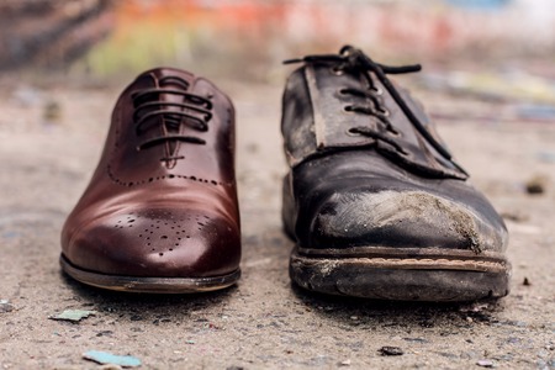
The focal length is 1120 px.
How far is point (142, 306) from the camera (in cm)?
57.5
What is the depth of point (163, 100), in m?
0.67
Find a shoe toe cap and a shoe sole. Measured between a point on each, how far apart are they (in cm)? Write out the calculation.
Shoe toe cap: pixel (403, 222), depth ≈ 55.5 cm
Shoe sole: pixel (401, 274), depth ≈ 54.6 cm
Offset across the image ≈ 2.5 cm
Depth offset = 55.5 − 54.6 = 0.9 cm
Straight-line distance = √(offset across the image² + depth offset²) = √(2.5² + 0.9²) = 2.7 cm
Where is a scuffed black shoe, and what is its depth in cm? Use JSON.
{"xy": [380, 191], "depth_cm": 57.9}
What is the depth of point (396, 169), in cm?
62.4
